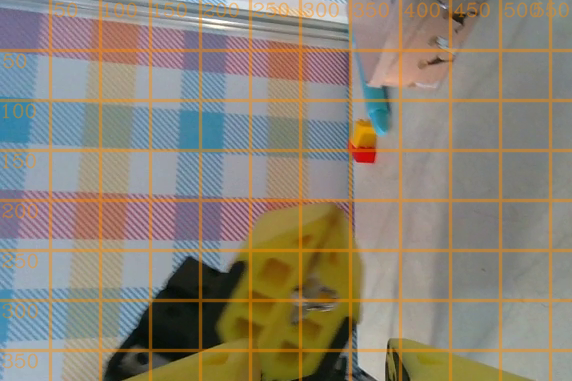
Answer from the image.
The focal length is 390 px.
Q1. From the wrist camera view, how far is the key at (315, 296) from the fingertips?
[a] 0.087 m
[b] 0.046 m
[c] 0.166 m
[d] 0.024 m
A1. [b] 0.046 m

